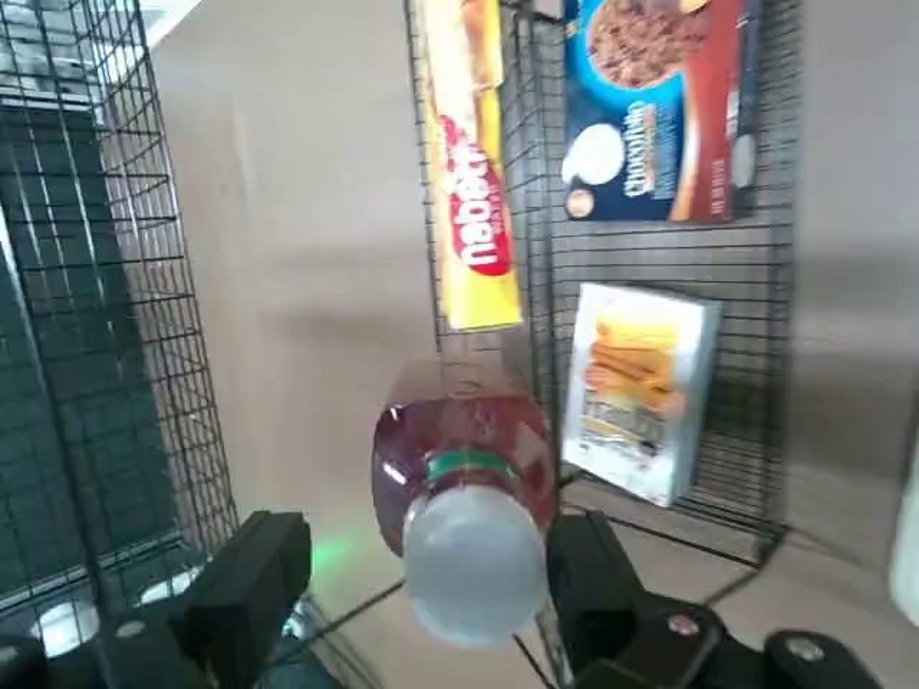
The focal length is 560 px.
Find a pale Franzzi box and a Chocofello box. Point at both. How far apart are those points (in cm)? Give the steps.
Pale Franzzi box: at (642, 352), depth ≈ 40.9 cm
Chocofello box: at (658, 71), depth ≈ 35.0 cm
Offset across the image ≈ 17.9 cm
Depth offset = 40.9 - 35.0 = 5.9 cm
Straight-line distance = √(offset across the image² + depth offset²) = √(17.9² + 5.9²) = 18.8 cm
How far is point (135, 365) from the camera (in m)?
1.550
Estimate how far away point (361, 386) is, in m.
0.782
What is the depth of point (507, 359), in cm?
56.1
